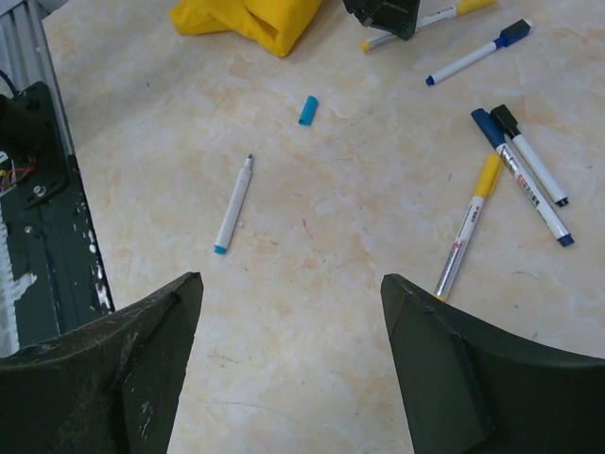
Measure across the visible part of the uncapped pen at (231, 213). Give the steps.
Real span ≈ 11.2 cm
Opposite edges: (218, 254), (252, 154)
Span in the image = √((252 - 218)² + (254 - 154)²) = 106 px
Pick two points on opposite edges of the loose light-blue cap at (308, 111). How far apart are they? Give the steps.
Real span ≈ 3.4 cm
Opposite edges: (303, 125), (314, 96)
Span in the image = √((314 - 303)² + (125 - 96)²) = 31 px
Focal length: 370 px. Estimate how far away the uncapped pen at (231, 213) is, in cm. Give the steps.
Distance from the camera = focal length × real span / span in the image = 370 × 11.2 / 106 = 39.1 cm
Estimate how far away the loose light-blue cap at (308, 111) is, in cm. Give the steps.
Distance from the camera = focal length × real span / span in the image = 370 × 3.4 / 31 = 40.6 cm
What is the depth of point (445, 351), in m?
0.088
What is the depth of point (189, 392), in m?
0.343
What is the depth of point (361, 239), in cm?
34.2
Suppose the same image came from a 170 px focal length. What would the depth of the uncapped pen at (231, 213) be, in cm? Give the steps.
Distance from the camera = focal length × real span / span in the image = 170 × 11.2 / 106 = 18.0 cm
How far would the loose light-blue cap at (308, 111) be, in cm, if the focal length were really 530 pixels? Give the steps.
Distance from the camera = focal length × real span / span in the image = 530 × 3.4 / 31 = 58.1 cm
